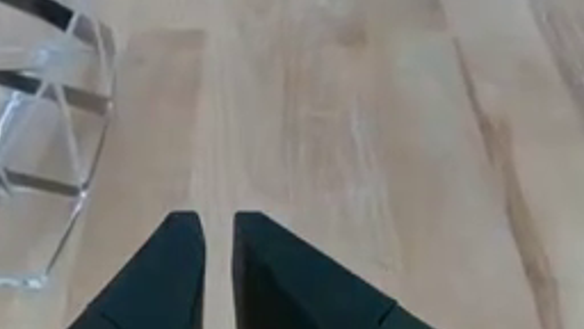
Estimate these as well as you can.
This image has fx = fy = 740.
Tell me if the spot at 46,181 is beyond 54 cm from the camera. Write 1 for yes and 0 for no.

0

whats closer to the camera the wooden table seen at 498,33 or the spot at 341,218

the spot at 341,218

